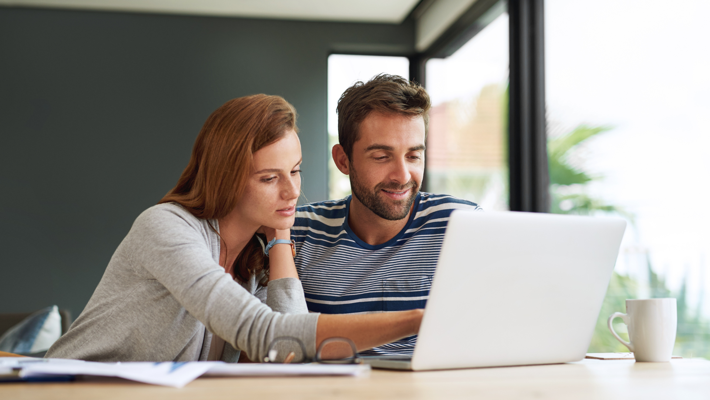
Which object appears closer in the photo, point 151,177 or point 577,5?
point 577,5

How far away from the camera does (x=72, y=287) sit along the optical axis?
356 centimetres

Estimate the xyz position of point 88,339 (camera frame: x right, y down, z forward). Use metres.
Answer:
(-0.58, 0.31, 1.19)

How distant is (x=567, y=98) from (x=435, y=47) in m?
1.44

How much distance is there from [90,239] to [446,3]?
9.06 ft

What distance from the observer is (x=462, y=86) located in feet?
10.7

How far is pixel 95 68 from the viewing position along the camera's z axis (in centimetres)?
368

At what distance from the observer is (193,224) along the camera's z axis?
1195mm

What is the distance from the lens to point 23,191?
3.60 metres

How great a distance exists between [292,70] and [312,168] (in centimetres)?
71

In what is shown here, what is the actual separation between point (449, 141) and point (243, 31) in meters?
1.63

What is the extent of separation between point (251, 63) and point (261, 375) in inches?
130

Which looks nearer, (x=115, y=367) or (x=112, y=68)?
(x=115, y=367)

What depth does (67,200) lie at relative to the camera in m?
3.62

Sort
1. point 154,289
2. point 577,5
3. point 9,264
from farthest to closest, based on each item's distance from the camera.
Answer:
point 9,264
point 577,5
point 154,289

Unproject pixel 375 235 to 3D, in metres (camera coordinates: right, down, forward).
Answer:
(0.06, 0.11, 1.64)

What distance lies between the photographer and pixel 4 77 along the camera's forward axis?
3621 mm

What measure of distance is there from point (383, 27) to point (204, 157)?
282 centimetres

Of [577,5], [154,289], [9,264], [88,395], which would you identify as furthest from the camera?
[9,264]

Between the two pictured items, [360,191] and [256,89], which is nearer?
[360,191]

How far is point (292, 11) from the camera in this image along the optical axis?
3.68 metres

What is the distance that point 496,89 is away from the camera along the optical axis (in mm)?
2908

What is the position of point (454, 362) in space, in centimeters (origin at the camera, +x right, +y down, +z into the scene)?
(16, 26, 88)
